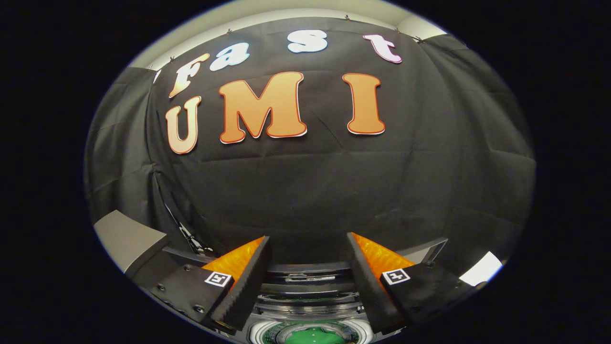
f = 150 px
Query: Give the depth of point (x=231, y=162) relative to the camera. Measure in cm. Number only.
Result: 64.5
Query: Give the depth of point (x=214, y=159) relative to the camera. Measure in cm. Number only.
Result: 63.9
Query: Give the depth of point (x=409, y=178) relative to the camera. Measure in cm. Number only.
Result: 66.2
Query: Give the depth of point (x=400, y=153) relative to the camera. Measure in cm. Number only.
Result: 63.2
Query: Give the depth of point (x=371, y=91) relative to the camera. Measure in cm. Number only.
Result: 55.9
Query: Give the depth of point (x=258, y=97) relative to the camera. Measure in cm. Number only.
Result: 56.8
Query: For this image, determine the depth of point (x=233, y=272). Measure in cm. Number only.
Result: 7.4
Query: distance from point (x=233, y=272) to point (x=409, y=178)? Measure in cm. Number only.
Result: 81.4
